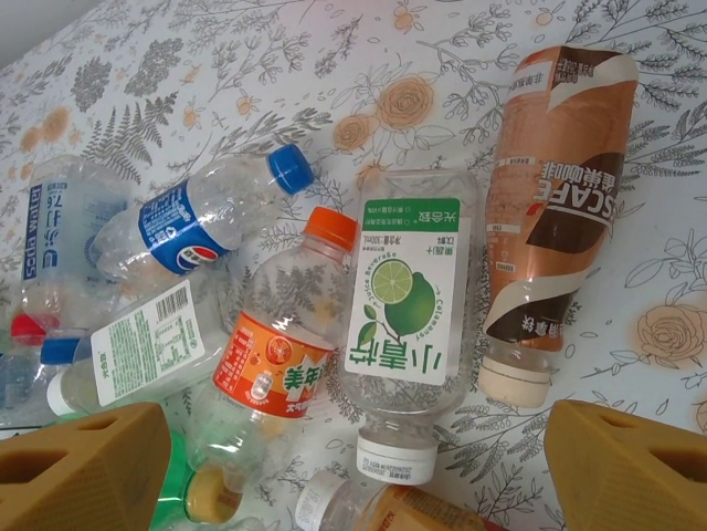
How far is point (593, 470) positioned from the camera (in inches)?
3.03

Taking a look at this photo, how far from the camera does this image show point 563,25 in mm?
259

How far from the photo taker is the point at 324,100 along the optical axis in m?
0.32

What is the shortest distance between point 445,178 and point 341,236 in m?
0.06

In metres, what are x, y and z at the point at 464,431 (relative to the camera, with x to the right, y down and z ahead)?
(0.059, 0.090, 0.233)

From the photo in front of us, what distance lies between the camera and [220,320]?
10.44 inches

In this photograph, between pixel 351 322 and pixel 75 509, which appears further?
pixel 351 322

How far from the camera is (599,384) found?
0.698ft

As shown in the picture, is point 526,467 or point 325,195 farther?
point 325,195

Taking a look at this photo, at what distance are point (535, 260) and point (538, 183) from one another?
0.03 metres

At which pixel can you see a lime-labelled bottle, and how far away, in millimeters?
(408, 321), 216 millimeters

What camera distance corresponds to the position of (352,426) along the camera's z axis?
25.8 centimetres

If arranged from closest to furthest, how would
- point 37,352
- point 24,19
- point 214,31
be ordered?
point 37,352, point 214,31, point 24,19

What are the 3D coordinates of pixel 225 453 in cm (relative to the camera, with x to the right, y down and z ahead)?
(-6.7, 9.8, 22.5)

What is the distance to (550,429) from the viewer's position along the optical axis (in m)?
0.09

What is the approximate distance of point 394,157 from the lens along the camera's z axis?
28.6 centimetres

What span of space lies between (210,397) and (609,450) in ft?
0.69

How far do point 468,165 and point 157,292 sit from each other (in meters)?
0.22
